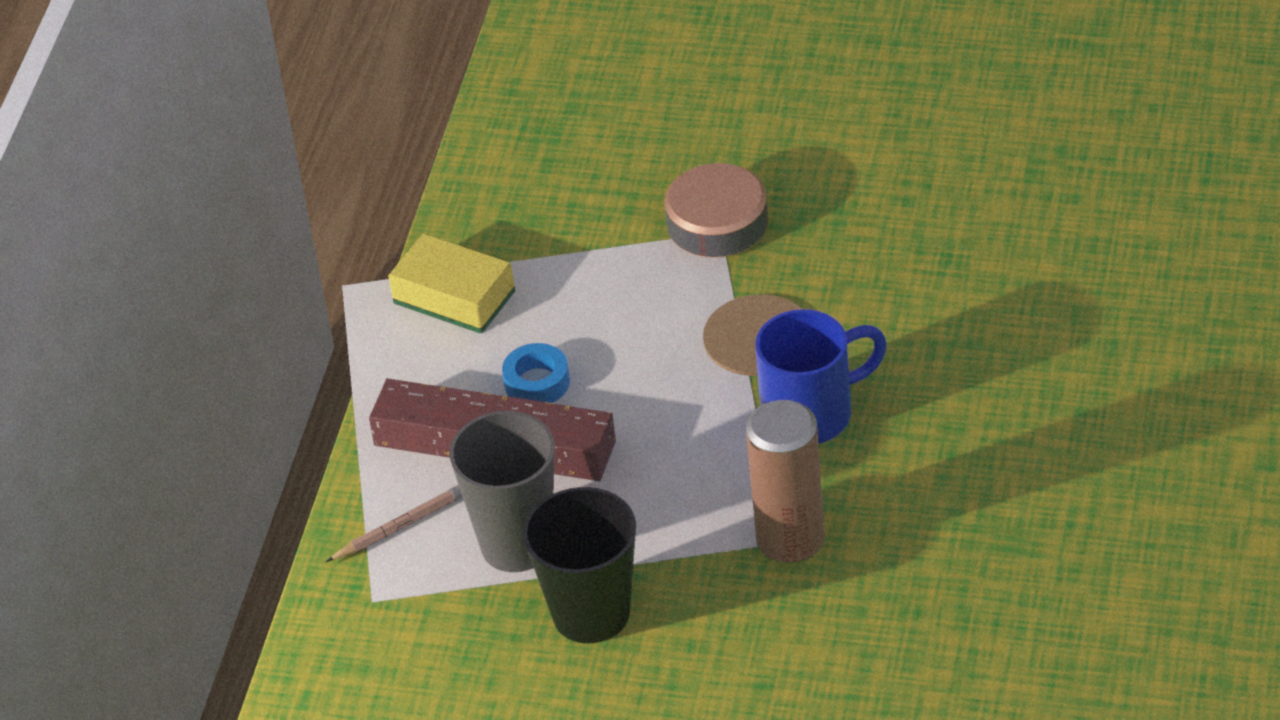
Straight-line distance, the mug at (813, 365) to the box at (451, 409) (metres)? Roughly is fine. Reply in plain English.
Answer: The distance separating the mug at (813, 365) and the box at (451, 409) is roughly 0.3 m.
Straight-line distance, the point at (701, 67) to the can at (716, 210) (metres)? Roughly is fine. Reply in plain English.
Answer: The distance separating the point at (701, 67) and the can at (716, 210) is roughly 0.2 m.
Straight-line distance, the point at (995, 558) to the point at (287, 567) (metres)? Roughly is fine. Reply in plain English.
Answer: The distance separating the point at (995, 558) and the point at (287, 567) is roughly 1.2 m.
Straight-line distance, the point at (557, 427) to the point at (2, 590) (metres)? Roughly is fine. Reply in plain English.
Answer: The distance separating the point at (557, 427) and the point at (2, 590) is roughly 0.6 m.
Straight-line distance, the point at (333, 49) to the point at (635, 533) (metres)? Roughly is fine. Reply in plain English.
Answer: The distance separating the point at (333, 49) and the point at (635, 533) is roughly 1.8 m.
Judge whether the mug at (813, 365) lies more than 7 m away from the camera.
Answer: no
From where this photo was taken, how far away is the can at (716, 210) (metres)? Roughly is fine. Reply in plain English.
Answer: Measured from the camera, the can at (716, 210) is 3.2 m away.
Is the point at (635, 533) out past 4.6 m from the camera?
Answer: no
